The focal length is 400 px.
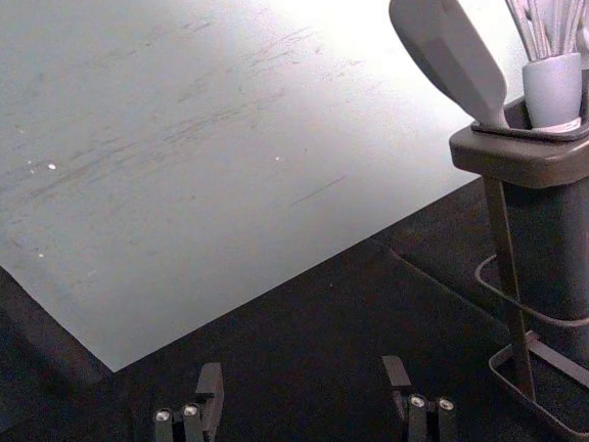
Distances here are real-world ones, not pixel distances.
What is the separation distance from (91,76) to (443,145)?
64.8cm

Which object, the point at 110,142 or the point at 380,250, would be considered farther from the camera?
the point at 110,142

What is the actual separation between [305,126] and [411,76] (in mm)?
226

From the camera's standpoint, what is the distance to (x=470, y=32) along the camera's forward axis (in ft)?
0.665

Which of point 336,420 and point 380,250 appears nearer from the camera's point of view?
point 336,420

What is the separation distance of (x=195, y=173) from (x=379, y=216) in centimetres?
37.8

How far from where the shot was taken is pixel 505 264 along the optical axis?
274 millimetres

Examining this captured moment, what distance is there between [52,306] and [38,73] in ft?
1.192

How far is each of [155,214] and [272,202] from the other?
0.203m

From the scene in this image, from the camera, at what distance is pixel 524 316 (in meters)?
0.288

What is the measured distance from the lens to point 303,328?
0.463m

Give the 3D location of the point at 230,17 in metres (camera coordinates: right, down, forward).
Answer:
(-0.098, -0.311, 0.606)

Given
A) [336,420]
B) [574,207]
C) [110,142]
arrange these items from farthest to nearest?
[110,142] → [336,420] → [574,207]

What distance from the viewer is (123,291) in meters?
0.686

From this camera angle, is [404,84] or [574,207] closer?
[574,207]

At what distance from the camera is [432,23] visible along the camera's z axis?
7.94 inches

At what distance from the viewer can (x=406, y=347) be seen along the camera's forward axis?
0.401 metres

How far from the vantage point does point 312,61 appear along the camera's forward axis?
67.3 cm

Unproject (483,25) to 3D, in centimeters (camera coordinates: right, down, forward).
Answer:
(35.9, -37.3, 76.3)

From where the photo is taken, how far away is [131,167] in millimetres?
626

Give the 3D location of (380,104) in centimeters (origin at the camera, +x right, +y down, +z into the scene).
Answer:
(15.9, -21.4, 74.3)

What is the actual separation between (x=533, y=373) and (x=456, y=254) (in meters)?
0.176

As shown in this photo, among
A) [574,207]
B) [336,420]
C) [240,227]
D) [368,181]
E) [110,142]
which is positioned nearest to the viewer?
[574,207]
